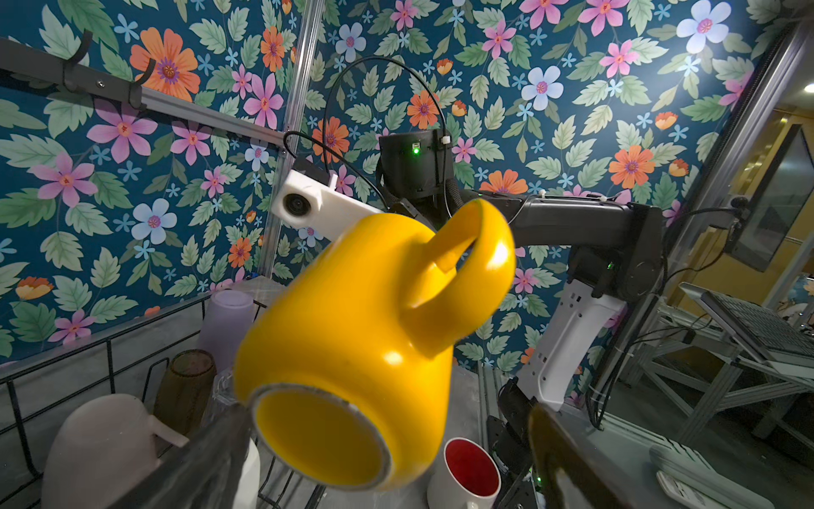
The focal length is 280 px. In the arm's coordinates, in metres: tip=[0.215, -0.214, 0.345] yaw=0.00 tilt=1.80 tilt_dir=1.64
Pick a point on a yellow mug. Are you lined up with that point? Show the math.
Yellow mug: at (343, 364)
Spot straight below the gripper: (388, 422)
Offset right in the picture ~ -0.019 m
Offset up in the picture ~ -0.005 m (as if seen from straight overhead; perspective puts the point's pixel above the landing spot)
Picture right, in the arm's axes = (cos(yaw), sin(yaw)) = (cos(0.00), sin(0.00)) = (1.000, 0.000)
Picture up, in the arm's axes = (-sin(yaw), cos(yaw)) = (0.000, 1.000)
Move = offset right * picture right + offset up * picture up = -0.019 * (1.000, 0.000) + (-0.005) * (0.000, 1.000) = (-0.019, -0.005) m
Target = tip + move = (0.215, -0.214) + (-0.019, -0.005) = (0.196, -0.219) m
Length of the move = sqrt((-0.019)**2 + (-0.005)**2) = 0.01965 m
Lined up (within 0.02 m)? 0.01965 < 0.02, so yes
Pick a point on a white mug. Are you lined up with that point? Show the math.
White mug: at (476, 472)
Spot straight below the gripper: (388, 422)
Offset right in the picture ~ 0.213 m
Offset up in the picture ~ 0.272 m (as if seen from straight overhead; perspective puts the point's pixel below the landing spot)
Picture right, in the arm's axes = (cos(yaw), sin(yaw)) = (cos(0.00), sin(0.00)) = (1.000, 0.000)
Picture up, in the arm's axes = (-sin(yaw), cos(yaw)) = (0.000, 1.000)
Move = offset right * picture right + offset up * picture up = 0.213 * (1.000, 0.000) + 0.272 * (0.000, 1.000) = (0.213, 0.272) m
Target = tip + move = (0.215, -0.214) + (0.213, 0.272) = (0.428, 0.058) m
Length of the move = sqrt(0.213**2 + 0.272**2) = 0.345 m
Lined up (within 0.02 m)? 0.345 >= 0.02, so no
